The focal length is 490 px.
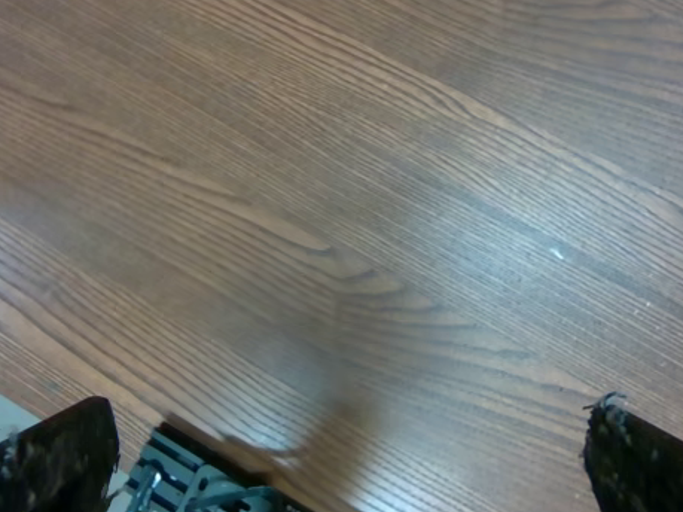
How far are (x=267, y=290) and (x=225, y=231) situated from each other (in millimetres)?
63

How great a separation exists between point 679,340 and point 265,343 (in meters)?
0.332

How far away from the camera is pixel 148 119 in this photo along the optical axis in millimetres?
431

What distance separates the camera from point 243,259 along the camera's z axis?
16.43 inches

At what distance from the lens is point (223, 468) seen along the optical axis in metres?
0.394

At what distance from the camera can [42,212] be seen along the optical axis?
0.444 meters

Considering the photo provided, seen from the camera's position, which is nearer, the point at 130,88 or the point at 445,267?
the point at 445,267

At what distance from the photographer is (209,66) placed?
1.388 feet

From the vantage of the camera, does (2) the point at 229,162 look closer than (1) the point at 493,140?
No

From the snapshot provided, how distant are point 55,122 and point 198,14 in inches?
6.41

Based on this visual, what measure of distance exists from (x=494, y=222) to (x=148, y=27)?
347 millimetres

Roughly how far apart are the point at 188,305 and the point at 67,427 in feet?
1.157

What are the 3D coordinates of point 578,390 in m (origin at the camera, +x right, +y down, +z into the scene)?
(0.189, 0.107, 0.378)

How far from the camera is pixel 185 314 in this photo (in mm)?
424

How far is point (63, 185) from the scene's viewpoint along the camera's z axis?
441 millimetres

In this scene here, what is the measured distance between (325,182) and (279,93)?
0.087 m

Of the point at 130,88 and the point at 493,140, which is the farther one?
the point at 130,88

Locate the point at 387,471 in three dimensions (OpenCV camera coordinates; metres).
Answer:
(0.038, 0.178, 0.399)

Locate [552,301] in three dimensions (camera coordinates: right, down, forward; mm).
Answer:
(169, 36, 381)

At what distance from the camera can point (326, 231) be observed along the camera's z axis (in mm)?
407

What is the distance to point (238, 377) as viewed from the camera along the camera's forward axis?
41.7 centimetres
